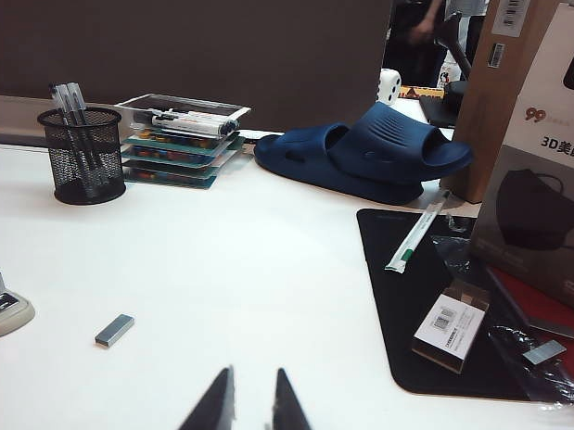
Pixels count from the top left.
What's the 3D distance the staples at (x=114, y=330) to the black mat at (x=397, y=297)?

0.241 m.

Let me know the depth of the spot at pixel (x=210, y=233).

0.474 m.

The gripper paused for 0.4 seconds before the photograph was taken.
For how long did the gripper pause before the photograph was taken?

The gripper paused for 0.4 seconds.

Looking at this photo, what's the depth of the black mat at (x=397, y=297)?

0.386 m.

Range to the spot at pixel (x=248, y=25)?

0.700 m.

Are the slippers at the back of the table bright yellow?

No, the slippers are dark blue.

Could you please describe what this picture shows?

The picture shows a white tabletop holding a container of pens, a stack of clear cases, a pair of slippers, a mat with a small box on it, and some larger packaging to the right.

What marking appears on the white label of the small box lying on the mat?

A barcode with printed text

